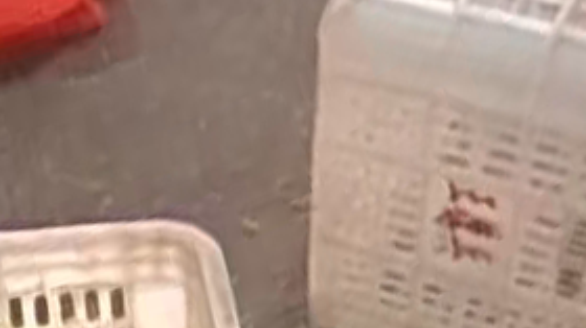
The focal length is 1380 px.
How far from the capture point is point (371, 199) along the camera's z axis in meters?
1.17

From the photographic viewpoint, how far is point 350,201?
1.17m

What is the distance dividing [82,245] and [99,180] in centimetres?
50.6

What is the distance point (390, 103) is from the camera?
1139 millimetres

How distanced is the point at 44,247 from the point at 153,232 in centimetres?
7.0

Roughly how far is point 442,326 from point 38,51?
0.68m

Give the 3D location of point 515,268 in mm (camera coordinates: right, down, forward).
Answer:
(181, 85, 1119)

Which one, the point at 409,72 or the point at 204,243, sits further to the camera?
the point at 409,72

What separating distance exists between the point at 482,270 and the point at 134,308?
32.9 centimetres

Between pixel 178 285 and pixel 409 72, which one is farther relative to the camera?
pixel 409 72

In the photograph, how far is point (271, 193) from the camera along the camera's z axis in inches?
56.29

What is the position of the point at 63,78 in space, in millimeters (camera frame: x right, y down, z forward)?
(-267, -100, 1624)

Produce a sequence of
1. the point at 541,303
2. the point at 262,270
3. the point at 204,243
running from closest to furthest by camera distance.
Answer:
the point at 204,243, the point at 541,303, the point at 262,270

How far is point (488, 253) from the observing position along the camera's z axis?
111.8 cm

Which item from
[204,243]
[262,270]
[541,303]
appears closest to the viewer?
[204,243]

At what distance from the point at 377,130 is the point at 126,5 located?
2.401ft

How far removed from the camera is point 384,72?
3.682ft

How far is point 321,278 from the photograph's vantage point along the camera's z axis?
1.18 meters

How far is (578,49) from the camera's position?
1.03 meters

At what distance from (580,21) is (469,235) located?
194 millimetres

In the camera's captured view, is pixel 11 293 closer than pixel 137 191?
Yes

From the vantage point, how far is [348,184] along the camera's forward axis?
1.16m

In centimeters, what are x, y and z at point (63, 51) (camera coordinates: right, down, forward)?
(-27.3, -13.5, 165.7)
